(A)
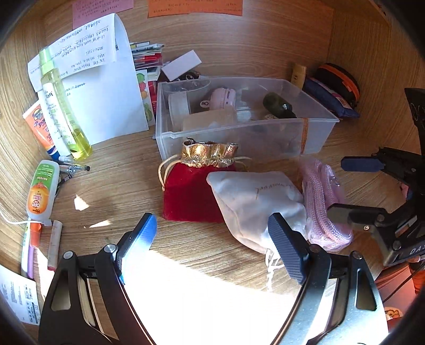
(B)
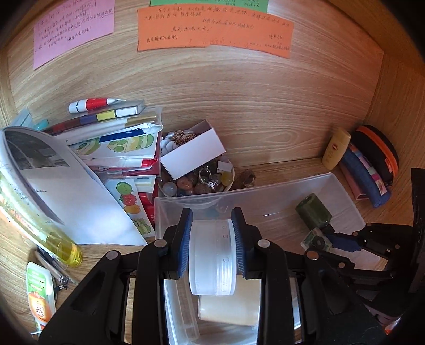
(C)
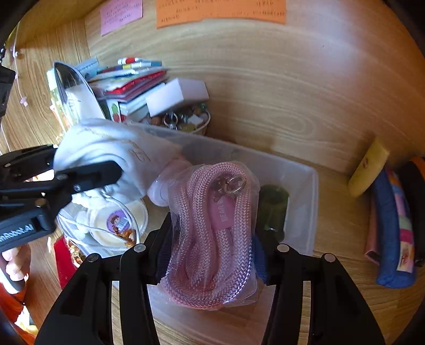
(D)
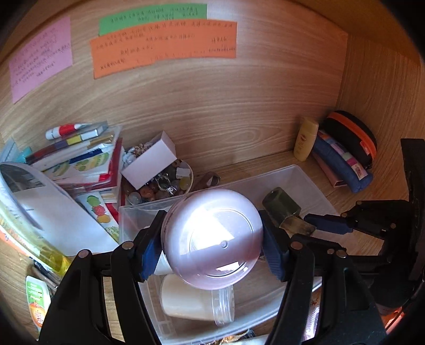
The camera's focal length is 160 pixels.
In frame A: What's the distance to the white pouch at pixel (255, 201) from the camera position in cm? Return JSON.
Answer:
{"result_cm": 13.1}
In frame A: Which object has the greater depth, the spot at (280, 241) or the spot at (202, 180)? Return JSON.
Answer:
{"result": "spot at (202, 180)"}
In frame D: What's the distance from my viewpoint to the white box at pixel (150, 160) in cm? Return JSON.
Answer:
{"result_cm": 19.2}
